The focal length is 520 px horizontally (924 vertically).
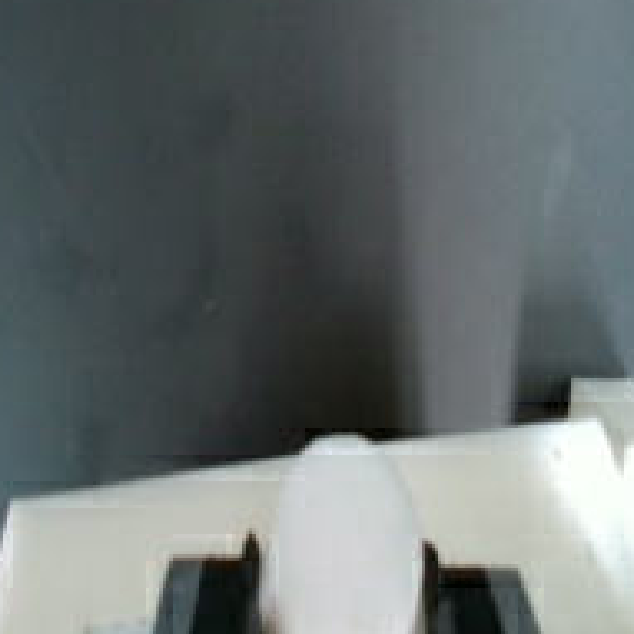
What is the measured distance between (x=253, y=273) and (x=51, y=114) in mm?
62

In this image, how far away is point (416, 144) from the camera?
15.7 cm

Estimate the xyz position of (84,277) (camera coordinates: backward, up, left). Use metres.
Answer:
(-0.157, 0.007, 0.070)

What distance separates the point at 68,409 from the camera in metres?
0.163

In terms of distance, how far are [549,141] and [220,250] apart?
3.97 inches

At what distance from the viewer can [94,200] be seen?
6.02 inches

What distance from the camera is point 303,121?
0.153 m

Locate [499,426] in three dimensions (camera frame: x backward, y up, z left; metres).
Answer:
(-0.175, -0.020, -0.061)

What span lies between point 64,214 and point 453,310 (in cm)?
11.9

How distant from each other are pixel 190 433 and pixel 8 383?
0.056m

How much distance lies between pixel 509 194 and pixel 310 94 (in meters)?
0.063

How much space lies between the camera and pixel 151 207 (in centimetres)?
15.4

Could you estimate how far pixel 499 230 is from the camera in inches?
6.43

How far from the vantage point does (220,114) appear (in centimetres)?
15.1

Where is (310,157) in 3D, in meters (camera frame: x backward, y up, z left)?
(-0.155, 0.027, 0.002)

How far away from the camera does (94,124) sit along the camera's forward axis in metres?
0.149

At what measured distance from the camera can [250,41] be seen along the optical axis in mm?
148

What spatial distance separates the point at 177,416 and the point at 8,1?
0.265ft
